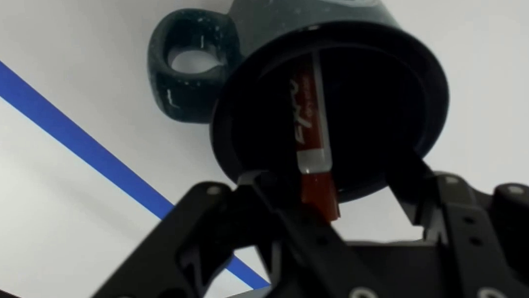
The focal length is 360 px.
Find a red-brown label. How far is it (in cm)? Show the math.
Position in the image: (309, 140)
Opposite edges: (301, 62), (310, 149)
Apparent span = sqrt((310 - 301)^2 + (149 - 62)^2) = 87 px
Real span: about 4.1 cm
Distance from the camera = focal length * real span / apparent span = 360 * 4.1 / 87 = 17.0 cm
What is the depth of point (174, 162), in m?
0.293
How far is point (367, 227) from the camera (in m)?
0.372
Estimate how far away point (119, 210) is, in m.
0.331
